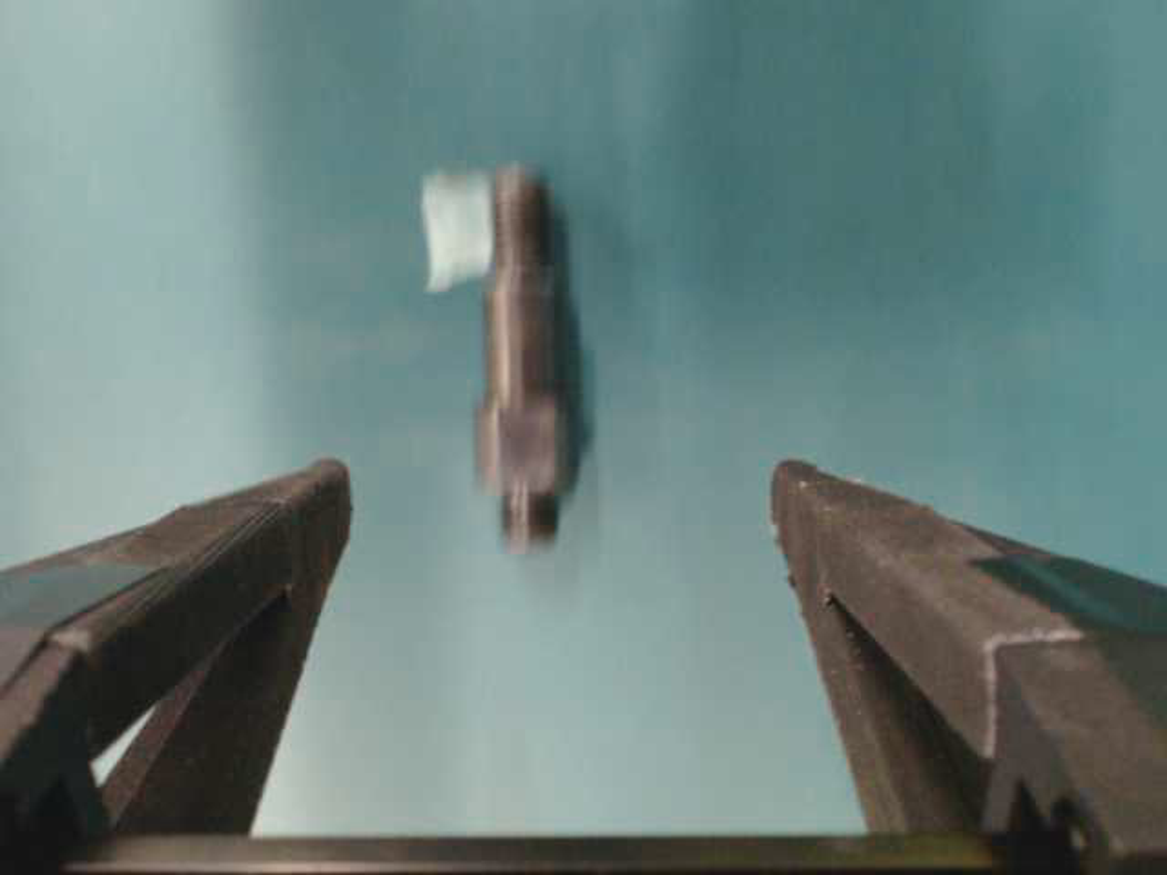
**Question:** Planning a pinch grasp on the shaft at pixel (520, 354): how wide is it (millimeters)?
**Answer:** The shaft at pixel (520, 354): about 12 mm.

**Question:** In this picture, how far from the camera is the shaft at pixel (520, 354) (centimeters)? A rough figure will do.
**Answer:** The depth is 22 cm.

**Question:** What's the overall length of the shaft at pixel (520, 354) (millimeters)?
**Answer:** Around 71 mm, longest side.

